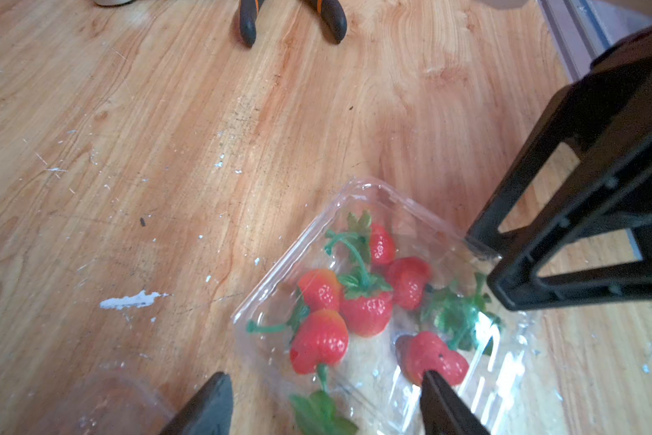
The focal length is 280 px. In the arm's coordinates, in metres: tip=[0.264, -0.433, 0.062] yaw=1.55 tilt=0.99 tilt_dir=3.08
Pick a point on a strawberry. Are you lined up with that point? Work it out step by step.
Strawberry: at (442, 361)
Going straight down, the gripper lands at: (321, 388)
Gap right in the image: about 0.057 m
Gap up in the image: about 0.010 m
Image right, in the arm's axes = (cos(yaw), sin(yaw)) = (cos(1.55), sin(1.55)) = (0.021, 1.000)
Image up, in the arm's axes = (-sin(yaw), cos(yaw)) = (-1.000, 0.021)
Move = gap right * image right + gap up * image up = 0.057 * (0.021, 1.000) + 0.010 * (-1.000, 0.021) = (-0.009, 0.057) m
Target = tip + move = (0.264, -0.433) + (-0.009, 0.057) = (0.255, -0.376) m
Distance to move = sqrt((-0.009)^2 + 0.057^2) = 0.058 m
Lined up (within 0.02 m)? 0.058 >= 0.02, so no
